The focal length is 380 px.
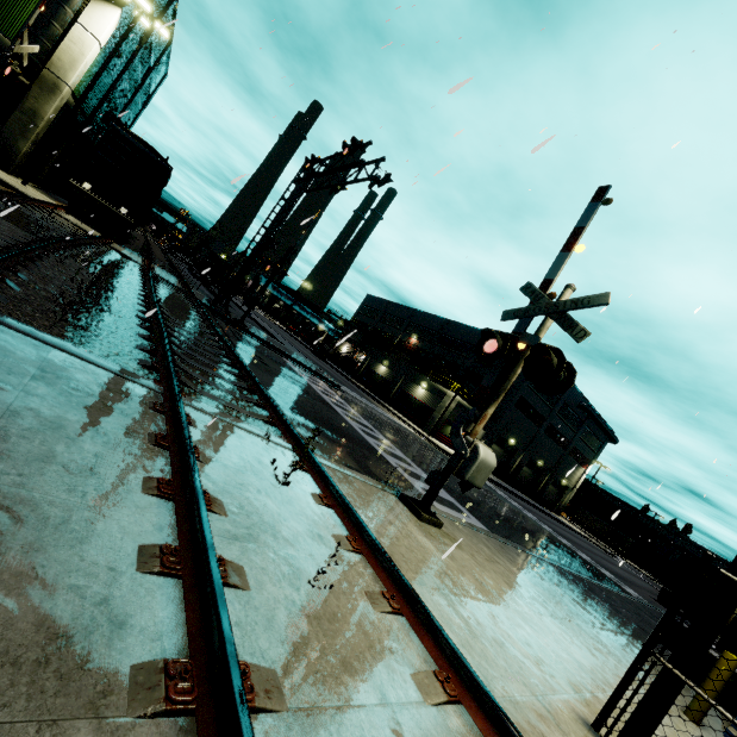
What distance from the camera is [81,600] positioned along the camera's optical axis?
5.89 feet

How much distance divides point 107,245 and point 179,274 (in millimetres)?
9430

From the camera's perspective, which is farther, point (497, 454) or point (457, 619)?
point (497, 454)

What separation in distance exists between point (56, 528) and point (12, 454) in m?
0.68

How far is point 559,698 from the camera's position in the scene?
3.91 meters

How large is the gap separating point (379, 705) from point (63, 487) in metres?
2.38

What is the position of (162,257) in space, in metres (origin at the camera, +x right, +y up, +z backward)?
(-18.92, 10.16, -34.79)

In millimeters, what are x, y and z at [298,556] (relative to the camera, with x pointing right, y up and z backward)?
(-610, -1635, -3304)

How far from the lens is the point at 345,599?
3160mm

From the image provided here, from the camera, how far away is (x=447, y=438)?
130ft

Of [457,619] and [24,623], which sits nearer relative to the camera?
[24,623]

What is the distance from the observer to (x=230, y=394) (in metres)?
6.98

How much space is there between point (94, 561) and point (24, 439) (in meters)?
1.12

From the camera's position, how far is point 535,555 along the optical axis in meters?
11.0

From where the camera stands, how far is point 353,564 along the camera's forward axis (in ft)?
12.4

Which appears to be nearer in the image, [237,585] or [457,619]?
[237,585]

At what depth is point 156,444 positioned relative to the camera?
11.5 ft

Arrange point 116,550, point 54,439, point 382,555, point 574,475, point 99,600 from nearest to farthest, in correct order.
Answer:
point 99,600, point 116,550, point 54,439, point 382,555, point 574,475

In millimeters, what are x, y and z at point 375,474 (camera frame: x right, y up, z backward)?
(175, -2584, -9279)

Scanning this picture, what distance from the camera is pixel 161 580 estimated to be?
2.18 m

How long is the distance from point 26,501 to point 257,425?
4167mm

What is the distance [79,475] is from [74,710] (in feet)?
4.98

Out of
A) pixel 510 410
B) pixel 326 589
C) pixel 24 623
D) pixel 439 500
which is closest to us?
pixel 24 623
